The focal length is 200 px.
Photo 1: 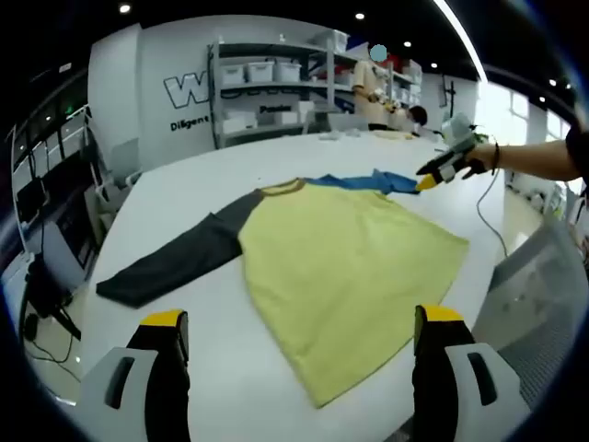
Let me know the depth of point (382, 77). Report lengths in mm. 1445 mm
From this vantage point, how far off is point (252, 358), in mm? 161 mm
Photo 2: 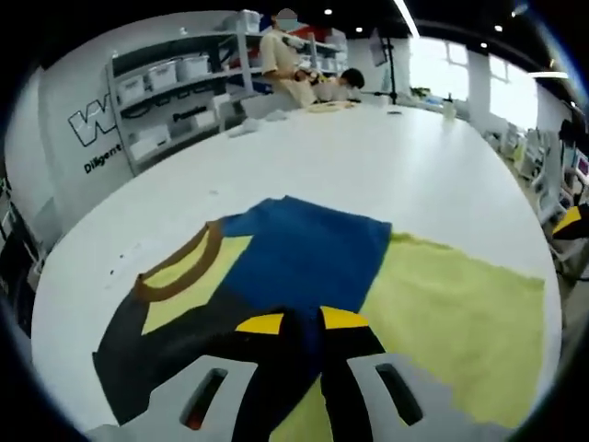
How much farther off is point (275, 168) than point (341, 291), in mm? 222 mm
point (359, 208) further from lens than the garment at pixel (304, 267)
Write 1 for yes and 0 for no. 1
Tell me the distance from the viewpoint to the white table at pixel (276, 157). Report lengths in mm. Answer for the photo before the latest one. 757 mm
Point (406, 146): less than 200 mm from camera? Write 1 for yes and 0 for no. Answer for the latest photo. 0
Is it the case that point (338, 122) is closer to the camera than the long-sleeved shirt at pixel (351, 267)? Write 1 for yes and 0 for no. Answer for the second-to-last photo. 0
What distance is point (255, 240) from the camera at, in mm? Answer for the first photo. 315 mm
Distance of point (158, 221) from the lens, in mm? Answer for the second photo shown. 278 mm
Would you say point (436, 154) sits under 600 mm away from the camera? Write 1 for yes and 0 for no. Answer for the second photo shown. 1
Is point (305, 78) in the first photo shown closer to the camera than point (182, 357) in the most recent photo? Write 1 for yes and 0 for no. 0
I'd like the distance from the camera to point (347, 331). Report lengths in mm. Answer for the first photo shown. 185 mm
